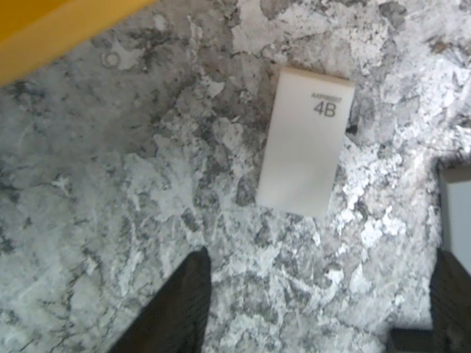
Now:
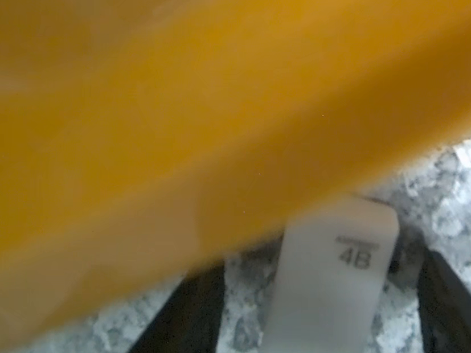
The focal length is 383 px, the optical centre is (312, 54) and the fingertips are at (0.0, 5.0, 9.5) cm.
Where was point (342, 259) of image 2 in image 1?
[316, 110]
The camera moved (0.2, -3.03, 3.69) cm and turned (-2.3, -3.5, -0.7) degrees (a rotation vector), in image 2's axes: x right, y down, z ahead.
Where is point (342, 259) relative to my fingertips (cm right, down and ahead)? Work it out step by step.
Same point in image 1: (316, 110)
Lens distortion: small
With the camera's turn undone = (316, 110) rotated by (2.3, 3.5, 0.7) degrees = (339, 95)
Disparity in y = 95 - 259 = -164 px
Pixels from centre = 95 - 54 = 41 px
Depth = (focal length * move down - pixels from centre * move ahead) / disparity = (383 * (-3.03) - 41 * 3.69) / (-164) = (-1160.49 - 151.29) / (-164) = -1311.78 / (-164) = 8.0 cm
Right of the camera ≈ 0.6 cm
Down from the camera ≈ 4.0 cm
From the fingertips = (right, down, depth) - fingertips = (0.6, 4.0, 8.0) - (0.0, 5.0, 9.5) = (0.6, -1.0, -1.5) cm
Would closing now pinch that exact spot? maybe
